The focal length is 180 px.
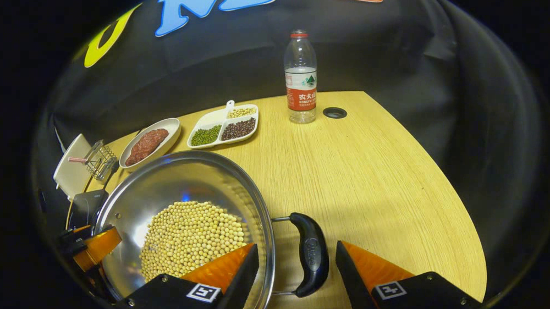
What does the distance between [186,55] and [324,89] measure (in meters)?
0.423

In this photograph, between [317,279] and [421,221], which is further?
[421,221]

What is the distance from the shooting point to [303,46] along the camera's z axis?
259mm

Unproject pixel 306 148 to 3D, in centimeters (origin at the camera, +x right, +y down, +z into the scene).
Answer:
(5.4, -1.2, 30.1)

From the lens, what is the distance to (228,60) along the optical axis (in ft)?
1.340

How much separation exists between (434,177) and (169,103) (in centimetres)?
70.3

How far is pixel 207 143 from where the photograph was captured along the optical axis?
342 millimetres

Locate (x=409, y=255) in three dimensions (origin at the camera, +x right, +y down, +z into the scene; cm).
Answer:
(14.8, 12.4, 12.2)

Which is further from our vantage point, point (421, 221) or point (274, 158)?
point (274, 158)

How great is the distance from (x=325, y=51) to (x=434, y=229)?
1.639 feet

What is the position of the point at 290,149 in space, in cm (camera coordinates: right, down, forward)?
(2.7, -1.1, 30.7)

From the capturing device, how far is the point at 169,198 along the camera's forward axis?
0.229m

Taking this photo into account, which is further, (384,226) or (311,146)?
(311,146)

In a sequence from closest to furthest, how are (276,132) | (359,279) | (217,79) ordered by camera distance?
(359,279), (276,132), (217,79)

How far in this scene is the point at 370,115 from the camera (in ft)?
1.193

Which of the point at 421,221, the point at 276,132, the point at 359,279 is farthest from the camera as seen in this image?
the point at 276,132

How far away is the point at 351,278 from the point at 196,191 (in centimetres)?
22.0

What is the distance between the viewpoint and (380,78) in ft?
1.408

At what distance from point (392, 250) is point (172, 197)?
0.307m

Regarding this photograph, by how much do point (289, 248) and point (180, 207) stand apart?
16.8cm

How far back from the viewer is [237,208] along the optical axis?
191 millimetres

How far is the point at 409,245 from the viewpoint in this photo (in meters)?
0.132

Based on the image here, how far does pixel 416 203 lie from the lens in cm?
17.2
